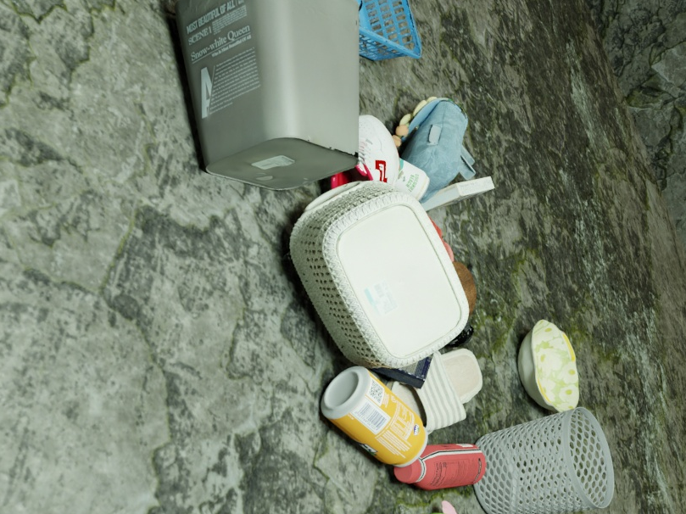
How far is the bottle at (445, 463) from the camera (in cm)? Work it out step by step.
Edge pixels: (393, 469), (486, 463)
Real size across the view ~ 13.4 cm
Size in the image = sqrt((486 - 393)**2 + (469 - 463)**2) = 93 px
Focal length ~ 780 px
Distance = focal length * real size / size in the image = 780 * 13.4 / 93 = 112.4 cm
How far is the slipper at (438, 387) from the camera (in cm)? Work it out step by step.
Edge pixels: (406, 404), (476, 358)
Real size across the view ~ 13.0 cm
Size in the image = sqrt((476 - 406)**2 + (404 - 358)**2) = 84 px
Distance = focal length * real size / size in the image = 780 * 13.0 / 84 = 120.7 cm
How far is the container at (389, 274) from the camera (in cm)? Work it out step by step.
Edge pixels: (333, 189), (419, 361)
Real size across the view ~ 25.0 cm
Size in the image = sqrt((419 - 333)**2 + (361 - 189)**2) = 192 px
Distance = focal length * real size / size in the image = 780 * 25.0 / 192 = 101.6 cm
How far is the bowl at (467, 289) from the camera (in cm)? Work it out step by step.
Edge pixels: (456, 261), (472, 314)
Real size across the view ~ 9.7 cm
Size in the image = sqrt((472 - 456)**2 + (314 - 261)**2) = 55 px
Distance = focal length * real size / size in the image = 780 * 9.7 / 55 = 137.6 cm
